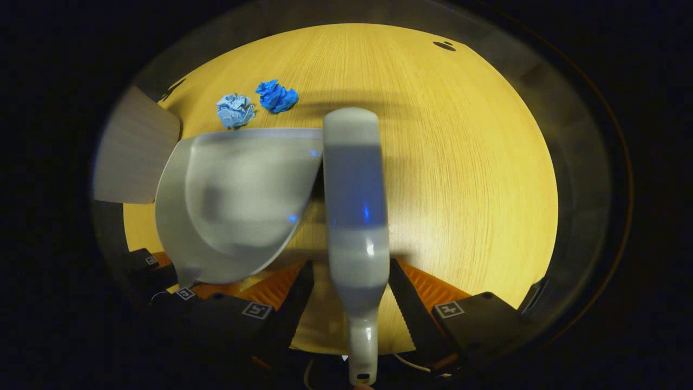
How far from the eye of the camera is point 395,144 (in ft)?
0.480

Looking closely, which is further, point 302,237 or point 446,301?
point 302,237

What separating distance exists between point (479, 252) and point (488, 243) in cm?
1.6

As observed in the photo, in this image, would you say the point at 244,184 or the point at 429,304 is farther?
the point at 244,184

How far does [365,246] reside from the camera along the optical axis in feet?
0.316

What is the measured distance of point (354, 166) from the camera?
0.096 m

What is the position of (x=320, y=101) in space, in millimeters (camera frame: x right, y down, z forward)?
(-22, -131, 152)

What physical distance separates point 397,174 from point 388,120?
2.47 inches

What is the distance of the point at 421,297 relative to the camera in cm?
8.2

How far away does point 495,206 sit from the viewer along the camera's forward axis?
0.453 feet

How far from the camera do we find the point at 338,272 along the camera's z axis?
100 mm

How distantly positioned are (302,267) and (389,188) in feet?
0.331

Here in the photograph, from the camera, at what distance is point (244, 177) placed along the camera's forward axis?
0.498ft

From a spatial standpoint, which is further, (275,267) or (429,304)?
(275,267)

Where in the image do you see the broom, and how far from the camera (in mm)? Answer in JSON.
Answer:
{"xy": [354, 206], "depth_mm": 97}

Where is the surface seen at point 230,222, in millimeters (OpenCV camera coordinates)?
(-109, 12, 151)

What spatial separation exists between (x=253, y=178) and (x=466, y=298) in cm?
19.3

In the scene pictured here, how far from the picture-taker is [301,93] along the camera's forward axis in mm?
153
